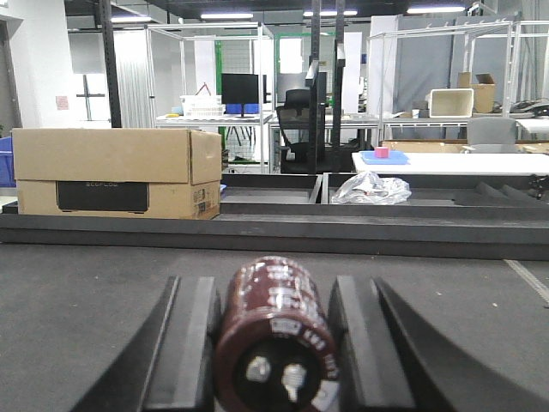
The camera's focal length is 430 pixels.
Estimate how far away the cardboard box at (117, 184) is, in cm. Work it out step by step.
Real size ≈ 21.0 cm
Edge pixels: (117, 129), (117, 216)
Size in pixels = 216 - 129 = 87 px
Distance from the camera = focal length × real size / size in pixels = 430 × 21.0 / 87 = 103.8 cm
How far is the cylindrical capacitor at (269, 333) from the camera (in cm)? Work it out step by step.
Real size ≈ 2.5 cm
Edge pixels: (219, 333), (330, 333)
Size in pixels = 330 - 219 = 111 px
Distance from the camera = focal length × real size / size in pixels = 430 × 2.5 / 111 = 9.7 cm
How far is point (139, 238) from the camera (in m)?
1.04
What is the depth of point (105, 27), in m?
1.77
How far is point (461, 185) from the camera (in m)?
1.82
